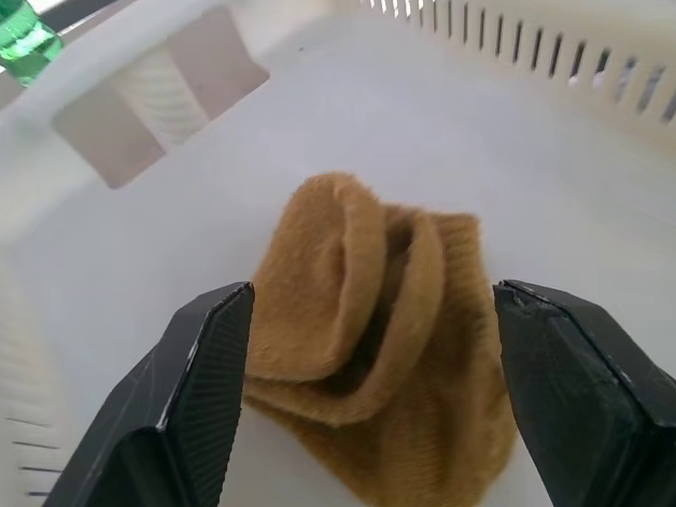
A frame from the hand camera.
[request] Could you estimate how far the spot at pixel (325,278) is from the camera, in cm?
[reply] 13.3
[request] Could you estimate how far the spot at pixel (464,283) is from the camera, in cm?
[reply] 12.9
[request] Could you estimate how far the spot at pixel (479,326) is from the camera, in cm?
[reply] 11.8
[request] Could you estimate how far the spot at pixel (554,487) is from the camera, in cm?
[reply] 7.1
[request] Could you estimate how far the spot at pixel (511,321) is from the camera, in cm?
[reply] 8.8
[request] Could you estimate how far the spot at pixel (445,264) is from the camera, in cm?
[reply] 13.2
